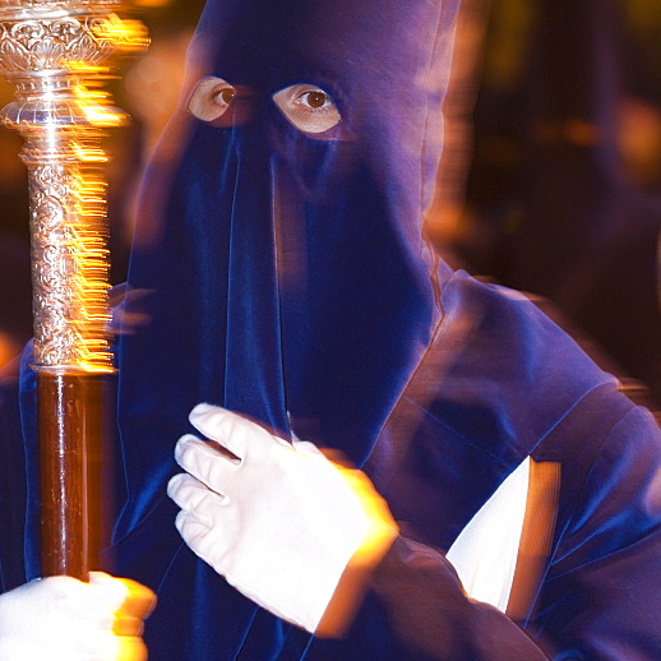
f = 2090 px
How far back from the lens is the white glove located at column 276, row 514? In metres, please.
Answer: 1.340
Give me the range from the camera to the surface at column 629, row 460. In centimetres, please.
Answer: 135.5
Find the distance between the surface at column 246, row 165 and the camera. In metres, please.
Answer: 1.407
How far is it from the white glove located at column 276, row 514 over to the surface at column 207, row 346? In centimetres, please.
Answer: 13.4
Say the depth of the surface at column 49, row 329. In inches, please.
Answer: 47.8
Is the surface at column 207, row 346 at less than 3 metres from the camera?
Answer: Yes
